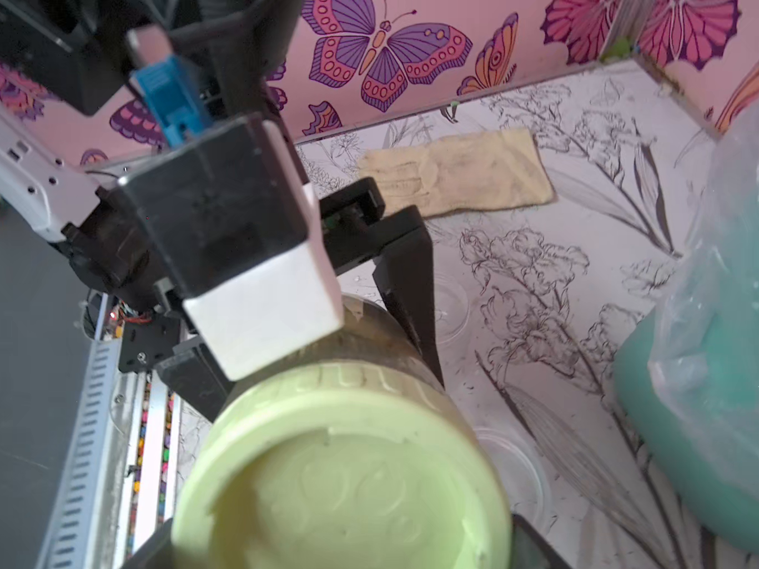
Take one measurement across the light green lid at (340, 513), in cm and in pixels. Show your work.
Real span ≈ 7.4 cm
Endpoints: (176, 513), (508, 513)
Span in the image = 508 − 176 = 332 px
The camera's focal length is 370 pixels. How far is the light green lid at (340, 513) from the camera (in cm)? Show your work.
Depth = focal length × real span ÷ span in the image = 370 × 7.4 ÷ 332 = 8.2 cm
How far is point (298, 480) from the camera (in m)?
0.09
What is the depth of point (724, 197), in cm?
16.6
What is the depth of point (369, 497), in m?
0.09
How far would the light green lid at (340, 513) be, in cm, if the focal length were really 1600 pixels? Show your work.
Depth = focal length × real span ÷ span in the image = 1600 × 7.4 ÷ 332 = 35.7 cm
